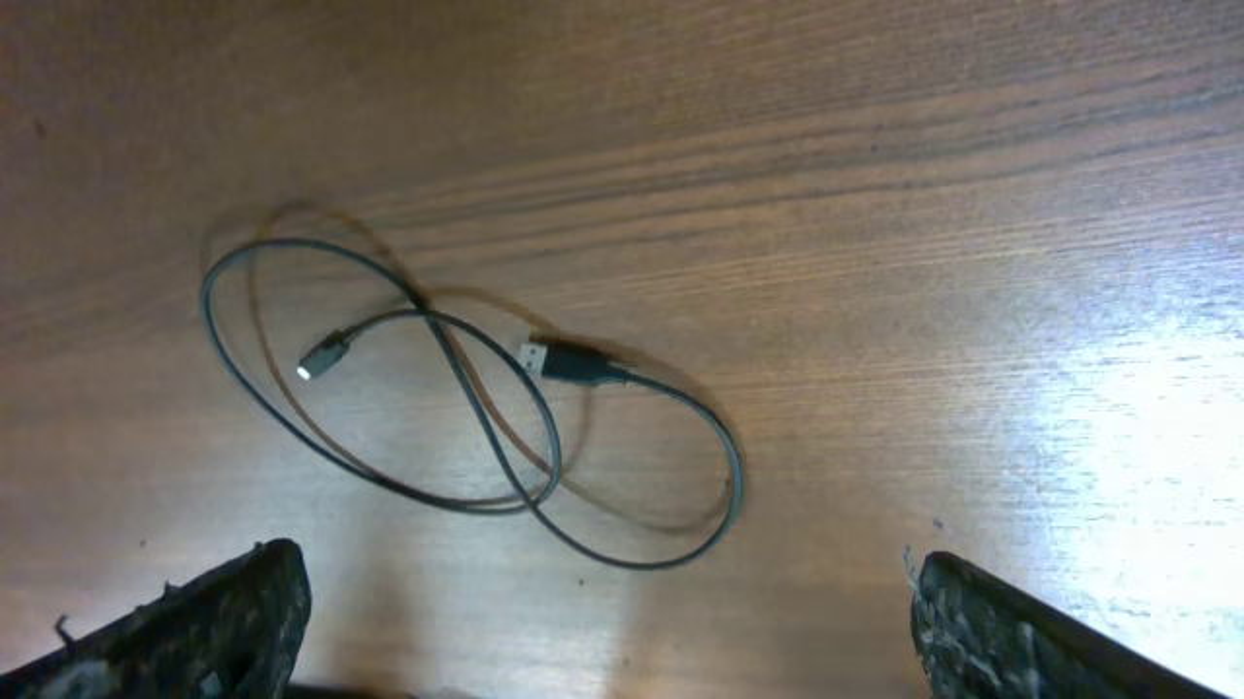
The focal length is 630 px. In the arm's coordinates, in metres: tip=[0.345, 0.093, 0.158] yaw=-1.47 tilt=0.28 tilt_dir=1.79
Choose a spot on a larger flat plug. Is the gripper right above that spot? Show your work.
Larger flat plug: pixel (564, 364)
Going straight down, the gripper lands at: (738, 252)
Offset right in the picture ≈ -0.069 m
Offset up in the picture ≈ -0.055 m
Picture right, in the arm's axes = (cos(yaw), sin(yaw)) = (cos(-1.47), sin(-1.47)) = (0.101, -0.995)
Picture up, in the arm's axes = (-sin(yaw), cos(yaw)) = (0.995, 0.101)
Move = offset right * picture right + offset up * picture up = -0.069 * (0.101, -0.995) + (-0.055) * (0.995, 0.101) = (-0.062, 0.063) m
New position = tip + move = (0.345, 0.093) + (-0.062, 0.063) = (0.283, 0.156) m
Distance to move = sqrt((-0.062)^2 + 0.063^2) = 0.088 m
Lined up (within 0.02 m)? 0.088 >= 0.02, so no
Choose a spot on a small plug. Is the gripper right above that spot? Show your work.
Small plug: pixel (319, 358)
Going straight down, the gripper lands at: (738, 252)
Offset right in the picture ≈ -0.202 m
Offset up in the picture ≈ -0.074 m
Picture right, in the arm's axes = (cos(yaw), sin(yaw)) = (cos(-1.47), sin(-1.47)) = (0.101, -0.995)
Picture up, in the arm's axes = (-sin(yaw), cos(yaw)) = (0.995, 0.101)
Move = offset right * picture right + offset up * picture up = -0.202 * (0.101, -0.995) + (-0.074) * (0.995, 0.101) = (-0.094, 0.194) m
New position = tip + move = (0.345, 0.093) + (-0.094, 0.194) = (0.251, 0.287) m
Distance to move = sqrt((-0.094)^2 + 0.194^2) = 0.216 m
Lined up (within 0.02 m)? 0.216 >= 0.02, so no
